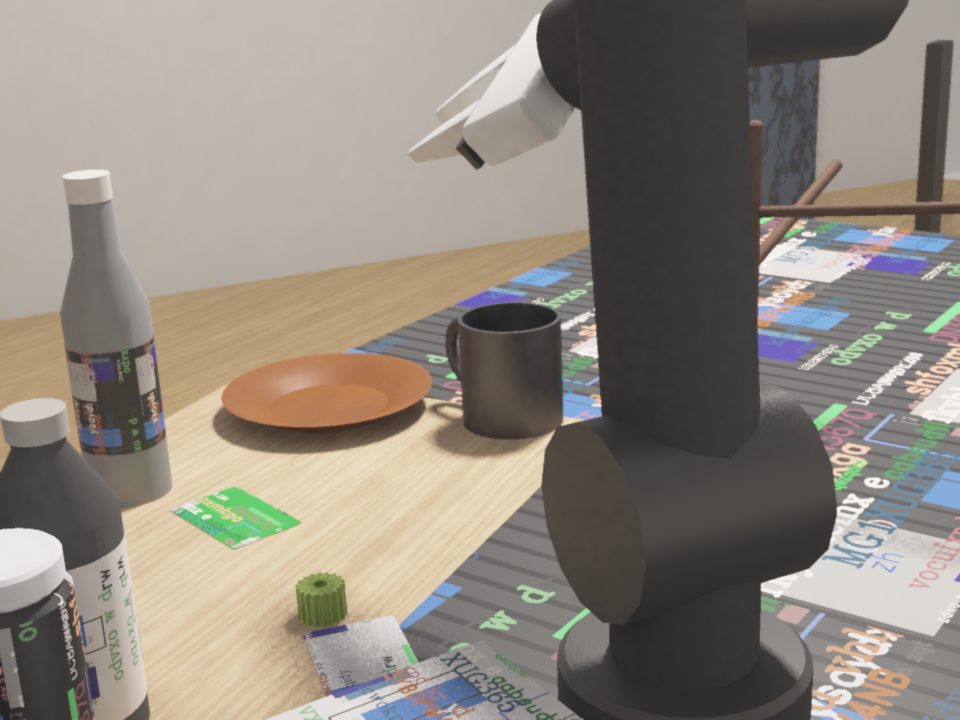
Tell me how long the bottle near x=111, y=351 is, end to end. End to end, the bottle near x=111, y=351 spans about 9in.
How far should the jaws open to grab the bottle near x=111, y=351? The estimated width of the bottle near x=111, y=351 is 2in.
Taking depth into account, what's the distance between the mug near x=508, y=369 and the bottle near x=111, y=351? Straight-line distance, the mug near x=508, y=369 to the bottle near x=111, y=351: 11in.
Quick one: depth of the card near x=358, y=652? Seen from the camera, the card near x=358, y=652 lies at a depth of 30in.
